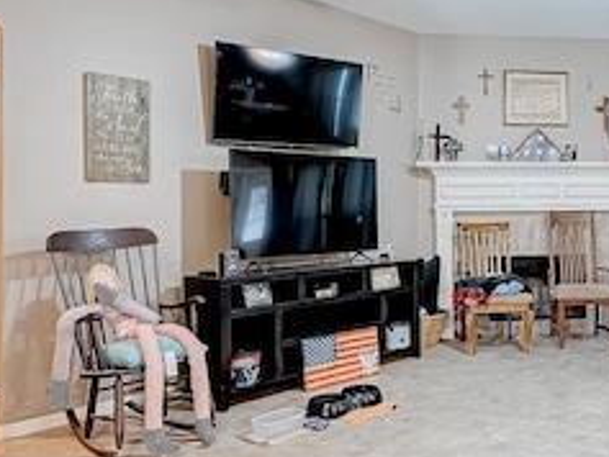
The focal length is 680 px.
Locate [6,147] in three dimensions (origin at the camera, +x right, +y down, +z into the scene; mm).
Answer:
(-1416, -412, 3810)

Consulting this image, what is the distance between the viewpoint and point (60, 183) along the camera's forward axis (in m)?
3.98

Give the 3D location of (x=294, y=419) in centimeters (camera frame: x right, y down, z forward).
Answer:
(-1, 100, 369)

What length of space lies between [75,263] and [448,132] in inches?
128

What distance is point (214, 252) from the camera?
183 inches

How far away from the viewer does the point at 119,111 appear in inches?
163

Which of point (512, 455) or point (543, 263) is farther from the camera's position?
point (543, 263)

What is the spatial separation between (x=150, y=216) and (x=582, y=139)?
12.3ft

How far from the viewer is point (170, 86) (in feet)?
14.3

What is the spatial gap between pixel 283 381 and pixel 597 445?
2042mm

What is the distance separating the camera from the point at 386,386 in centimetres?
435

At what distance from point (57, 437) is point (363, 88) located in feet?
10.4

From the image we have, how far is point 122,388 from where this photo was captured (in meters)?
3.47

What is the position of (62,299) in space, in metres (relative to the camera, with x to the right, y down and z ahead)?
(-1.20, 0.37, 3.97)

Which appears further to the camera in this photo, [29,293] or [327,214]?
[327,214]

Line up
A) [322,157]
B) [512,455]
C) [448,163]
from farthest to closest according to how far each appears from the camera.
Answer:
[448,163] > [322,157] > [512,455]

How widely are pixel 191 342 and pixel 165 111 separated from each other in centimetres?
152

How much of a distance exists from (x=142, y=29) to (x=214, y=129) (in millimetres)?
697

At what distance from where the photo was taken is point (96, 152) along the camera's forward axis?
4079 mm

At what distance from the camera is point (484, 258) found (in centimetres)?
571

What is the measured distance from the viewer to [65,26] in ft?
13.0

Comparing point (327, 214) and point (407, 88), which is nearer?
point (327, 214)

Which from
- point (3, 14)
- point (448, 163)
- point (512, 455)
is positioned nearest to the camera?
point (512, 455)
